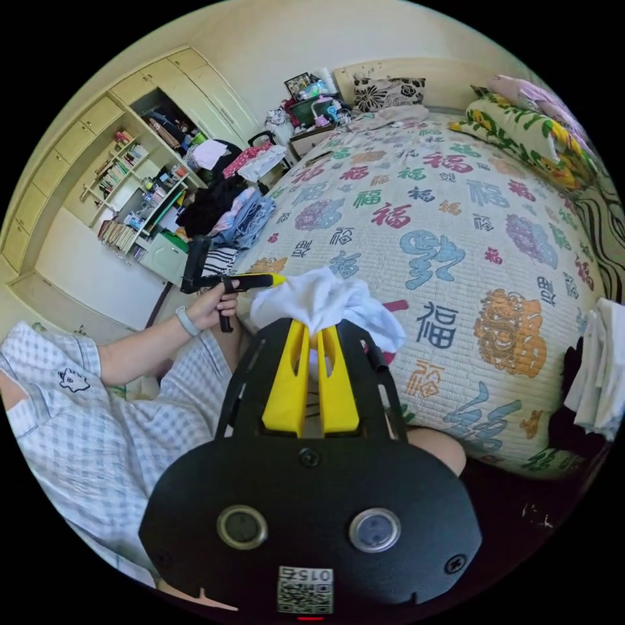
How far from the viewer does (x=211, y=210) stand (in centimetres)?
48.2

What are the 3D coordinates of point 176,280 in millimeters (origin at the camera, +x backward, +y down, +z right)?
(-1687, -393, -1486)

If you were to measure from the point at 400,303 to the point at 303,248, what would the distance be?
0.293 metres

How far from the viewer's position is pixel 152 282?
180.2 cm

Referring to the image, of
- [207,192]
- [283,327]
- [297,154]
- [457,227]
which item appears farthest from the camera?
[297,154]

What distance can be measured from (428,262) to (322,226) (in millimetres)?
296

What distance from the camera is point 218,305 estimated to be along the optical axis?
0.328 meters

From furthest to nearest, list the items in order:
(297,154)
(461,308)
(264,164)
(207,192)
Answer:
(297,154)
(264,164)
(207,192)
(461,308)

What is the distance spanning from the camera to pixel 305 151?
1.226 m

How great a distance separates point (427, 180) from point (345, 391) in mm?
618

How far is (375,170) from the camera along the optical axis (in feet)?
1.650

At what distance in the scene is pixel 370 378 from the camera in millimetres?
73

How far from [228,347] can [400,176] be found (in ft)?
2.326

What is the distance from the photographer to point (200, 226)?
0.527 m

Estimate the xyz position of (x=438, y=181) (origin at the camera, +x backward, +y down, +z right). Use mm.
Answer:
(-364, -387, 369)

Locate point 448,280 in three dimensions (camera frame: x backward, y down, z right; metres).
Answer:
(-0.274, -0.064, 0.250)

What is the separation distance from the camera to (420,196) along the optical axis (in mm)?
369

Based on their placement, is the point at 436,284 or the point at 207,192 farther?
the point at 207,192

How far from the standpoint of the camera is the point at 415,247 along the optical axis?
0.325 m

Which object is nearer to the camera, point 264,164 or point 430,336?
point 430,336

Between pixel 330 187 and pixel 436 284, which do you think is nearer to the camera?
pixel 436 284

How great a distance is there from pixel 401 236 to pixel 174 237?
225.3 cm

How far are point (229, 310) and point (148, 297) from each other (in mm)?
2466
